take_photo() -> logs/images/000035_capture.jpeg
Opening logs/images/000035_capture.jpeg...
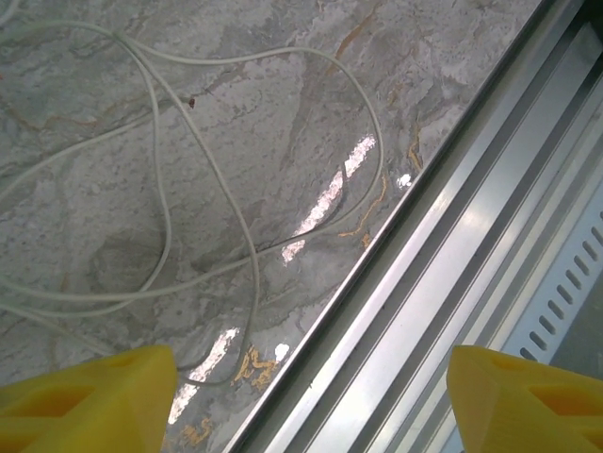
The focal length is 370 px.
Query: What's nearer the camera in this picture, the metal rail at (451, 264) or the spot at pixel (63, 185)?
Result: spot at pixel (63, 185)
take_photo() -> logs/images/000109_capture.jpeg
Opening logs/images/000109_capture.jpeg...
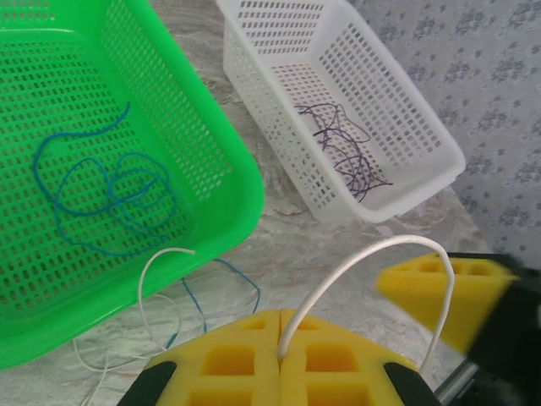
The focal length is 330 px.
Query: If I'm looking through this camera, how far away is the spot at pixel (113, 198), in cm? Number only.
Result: 33.1
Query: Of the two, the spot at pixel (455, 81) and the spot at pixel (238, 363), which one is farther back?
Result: spot at pixel (455, 81)
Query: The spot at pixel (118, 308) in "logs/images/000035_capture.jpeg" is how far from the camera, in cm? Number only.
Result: 13.0
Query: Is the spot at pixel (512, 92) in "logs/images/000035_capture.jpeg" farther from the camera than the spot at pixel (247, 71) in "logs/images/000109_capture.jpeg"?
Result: no
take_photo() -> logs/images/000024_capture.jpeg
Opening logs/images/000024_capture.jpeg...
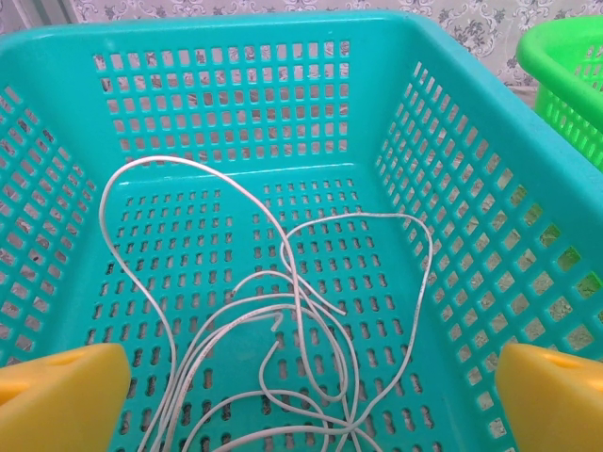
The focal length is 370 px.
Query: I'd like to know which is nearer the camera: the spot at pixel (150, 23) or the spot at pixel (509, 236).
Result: spot at pixel (509, 236)
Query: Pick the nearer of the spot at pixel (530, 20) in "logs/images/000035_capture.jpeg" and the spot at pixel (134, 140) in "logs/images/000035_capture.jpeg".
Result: spot at pixel (134, 140) in "logs/images/000035_capture.jpeg"
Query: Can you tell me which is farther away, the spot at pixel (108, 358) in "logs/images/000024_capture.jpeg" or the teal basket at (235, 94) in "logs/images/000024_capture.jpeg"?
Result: teal basket at (235, 94) in "logs/images/000024_capture.jpeg"
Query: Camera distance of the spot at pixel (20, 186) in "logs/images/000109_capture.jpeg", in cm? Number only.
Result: 30.0
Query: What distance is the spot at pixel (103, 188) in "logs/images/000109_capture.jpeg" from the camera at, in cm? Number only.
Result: 33.2
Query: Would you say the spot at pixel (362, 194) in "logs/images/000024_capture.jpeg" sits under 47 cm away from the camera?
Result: yes
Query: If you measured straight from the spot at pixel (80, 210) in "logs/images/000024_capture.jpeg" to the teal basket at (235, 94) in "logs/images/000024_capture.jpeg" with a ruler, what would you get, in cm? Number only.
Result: 12.8
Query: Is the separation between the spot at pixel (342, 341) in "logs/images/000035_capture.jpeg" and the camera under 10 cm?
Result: no
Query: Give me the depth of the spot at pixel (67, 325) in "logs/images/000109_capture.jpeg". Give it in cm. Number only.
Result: 19.6
